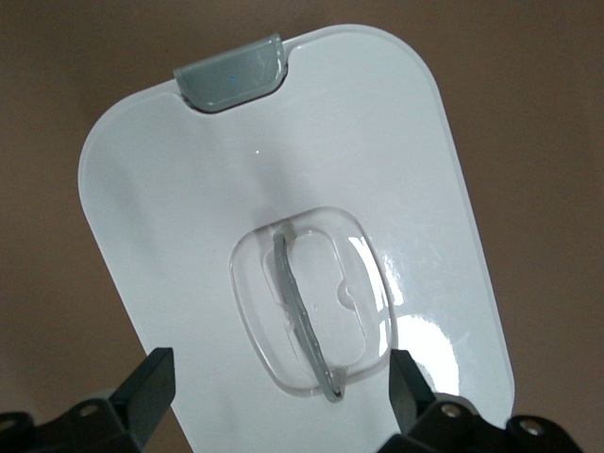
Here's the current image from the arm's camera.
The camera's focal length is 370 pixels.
| distant one of the point at 283,267, the point at 444,428 | point at 283,267 |
| the point at 260,49 z-depth (mm) | 205 |
| sensor-to-point at 282,77 distance (mm) | 214 |
| straight-line distance the point at 475,215 to the point at 282,77 (mm) | 151 |
| sensor-to-point at 475,215 distance (mm) | 241 |
| viewer distance to the point at 140,197 (mm) | 226 |
